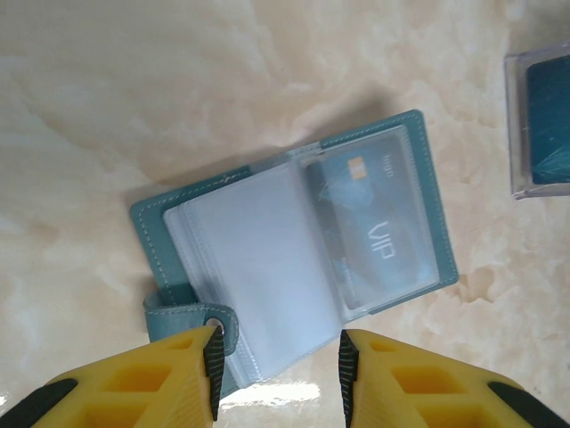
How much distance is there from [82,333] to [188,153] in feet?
0.297

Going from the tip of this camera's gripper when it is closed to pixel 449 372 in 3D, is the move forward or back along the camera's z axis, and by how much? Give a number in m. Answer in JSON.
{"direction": "back", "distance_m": 0.027}

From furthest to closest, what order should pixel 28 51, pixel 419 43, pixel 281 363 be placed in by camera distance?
pixel 419 43 > pixel 281 363 > pixel 28 51

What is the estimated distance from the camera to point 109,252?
0.494 ft

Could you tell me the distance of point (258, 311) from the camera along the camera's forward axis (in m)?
0.170

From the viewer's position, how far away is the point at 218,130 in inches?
6.61

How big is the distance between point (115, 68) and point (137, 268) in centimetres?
8.7

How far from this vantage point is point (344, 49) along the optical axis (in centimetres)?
19.5

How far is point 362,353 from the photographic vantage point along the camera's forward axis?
74 mm

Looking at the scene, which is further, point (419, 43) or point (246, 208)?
point (419, 43)

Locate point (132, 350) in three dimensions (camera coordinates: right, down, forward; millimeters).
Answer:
(-32, 29, 75)

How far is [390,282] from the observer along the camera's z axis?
199 millimetres

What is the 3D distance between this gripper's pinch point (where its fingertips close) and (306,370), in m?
0.116

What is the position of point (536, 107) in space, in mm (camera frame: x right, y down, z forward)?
(187, -79, 251)

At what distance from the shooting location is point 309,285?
0.177 meters

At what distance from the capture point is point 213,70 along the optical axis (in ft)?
0.542

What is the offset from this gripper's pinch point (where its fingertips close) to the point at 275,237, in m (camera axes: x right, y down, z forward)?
(-0.002, -0.024, 0.077)

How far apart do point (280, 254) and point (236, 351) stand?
0.167 ft

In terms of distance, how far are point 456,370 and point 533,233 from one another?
275mm

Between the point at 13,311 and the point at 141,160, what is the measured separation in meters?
0.078

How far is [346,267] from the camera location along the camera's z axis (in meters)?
0.192

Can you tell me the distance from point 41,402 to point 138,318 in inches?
4.15

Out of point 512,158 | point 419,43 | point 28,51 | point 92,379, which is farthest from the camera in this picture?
point 512,158

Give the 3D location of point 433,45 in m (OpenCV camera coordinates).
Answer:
(0.099, -0.110, 0.223)

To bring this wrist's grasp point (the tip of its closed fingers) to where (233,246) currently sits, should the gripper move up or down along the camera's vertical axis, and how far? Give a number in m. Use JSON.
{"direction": "up", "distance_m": 0.021}

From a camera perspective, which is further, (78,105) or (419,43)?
(419,43)

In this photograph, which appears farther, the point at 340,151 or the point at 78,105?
the point at 340,151
